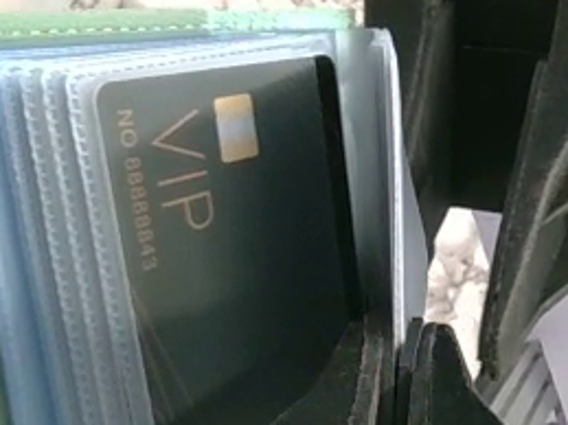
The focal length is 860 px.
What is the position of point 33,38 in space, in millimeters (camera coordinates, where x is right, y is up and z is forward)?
(-37, 26, 138)

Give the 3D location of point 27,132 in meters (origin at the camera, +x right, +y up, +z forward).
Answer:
(-0.035, 0.011, 0.129)

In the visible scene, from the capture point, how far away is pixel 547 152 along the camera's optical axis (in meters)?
0.187

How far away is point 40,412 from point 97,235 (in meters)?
0.028

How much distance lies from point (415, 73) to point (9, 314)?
11.4 centimetres

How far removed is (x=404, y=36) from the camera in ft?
0.692

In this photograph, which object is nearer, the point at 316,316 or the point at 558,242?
the point at 316,316

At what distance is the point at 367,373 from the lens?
0.113 metres

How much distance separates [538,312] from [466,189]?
0.060 meters

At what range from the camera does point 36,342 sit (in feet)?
0.444

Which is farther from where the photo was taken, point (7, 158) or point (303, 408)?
point (7, 158)

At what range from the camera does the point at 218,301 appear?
14.6cm

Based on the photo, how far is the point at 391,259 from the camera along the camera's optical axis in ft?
0.483

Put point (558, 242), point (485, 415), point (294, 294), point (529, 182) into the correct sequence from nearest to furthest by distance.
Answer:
point (485, 415) → point (294, 294) → point (529, 182) → point (558, 242)

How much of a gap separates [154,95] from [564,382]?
72.6 cm

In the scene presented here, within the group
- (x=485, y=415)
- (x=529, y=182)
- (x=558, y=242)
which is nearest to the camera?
(x=485, y=415)

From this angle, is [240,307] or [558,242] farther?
[558,242]

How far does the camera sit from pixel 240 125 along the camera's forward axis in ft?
0.479

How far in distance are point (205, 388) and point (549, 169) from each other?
90mm

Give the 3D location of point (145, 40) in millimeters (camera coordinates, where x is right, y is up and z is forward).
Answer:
(-21, 27, 144)

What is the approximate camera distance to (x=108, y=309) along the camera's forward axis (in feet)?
0.443

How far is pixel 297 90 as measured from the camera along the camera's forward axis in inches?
5.97

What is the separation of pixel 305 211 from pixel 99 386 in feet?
0.148
